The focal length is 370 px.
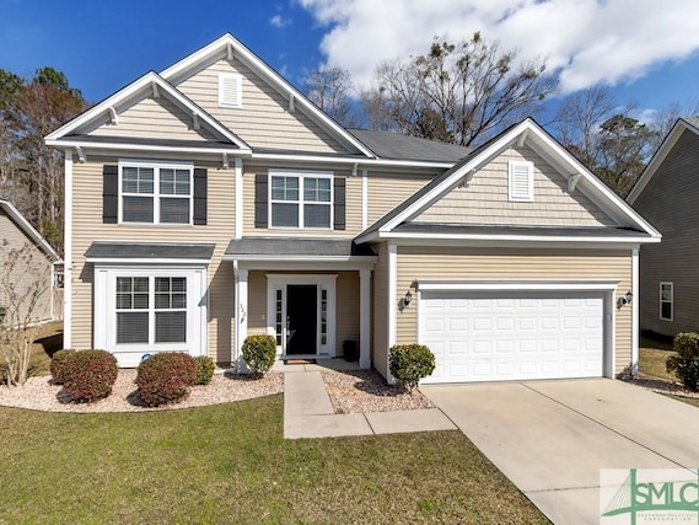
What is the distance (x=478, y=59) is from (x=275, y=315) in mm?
23845

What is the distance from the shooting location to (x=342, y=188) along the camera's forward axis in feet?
36.4

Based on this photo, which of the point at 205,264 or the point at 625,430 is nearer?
the point at 625,430

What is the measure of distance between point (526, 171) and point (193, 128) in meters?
8.92

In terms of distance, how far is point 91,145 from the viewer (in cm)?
933

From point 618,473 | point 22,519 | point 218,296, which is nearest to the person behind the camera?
point 22,519

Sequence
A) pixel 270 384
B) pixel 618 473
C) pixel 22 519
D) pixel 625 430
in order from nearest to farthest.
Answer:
1. pixel 22 519
2. pixel 618 473
3. pixel 625 430
4. pixel 270 384

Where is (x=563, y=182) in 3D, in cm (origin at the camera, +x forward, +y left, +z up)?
(936, -537, 201)

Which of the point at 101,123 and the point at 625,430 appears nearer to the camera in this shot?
the point at 625,430

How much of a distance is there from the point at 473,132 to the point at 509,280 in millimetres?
20640

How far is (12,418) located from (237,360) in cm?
437

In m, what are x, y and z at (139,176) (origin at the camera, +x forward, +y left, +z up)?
(9.79, 5.72, 2.34)

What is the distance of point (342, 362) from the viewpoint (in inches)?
409

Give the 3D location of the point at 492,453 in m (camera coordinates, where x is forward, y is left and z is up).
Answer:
(5.36, -2.06, -2.76)

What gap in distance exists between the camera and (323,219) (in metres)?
11.0

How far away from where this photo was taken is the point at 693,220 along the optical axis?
540 inches

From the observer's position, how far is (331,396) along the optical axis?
25.2 ft

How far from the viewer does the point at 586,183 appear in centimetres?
924

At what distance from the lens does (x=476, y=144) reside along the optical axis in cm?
2659

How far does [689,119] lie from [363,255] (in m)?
14.4

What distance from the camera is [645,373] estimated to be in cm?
982

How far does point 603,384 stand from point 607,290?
7.39ft

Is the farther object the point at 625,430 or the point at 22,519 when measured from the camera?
the point at 625,430
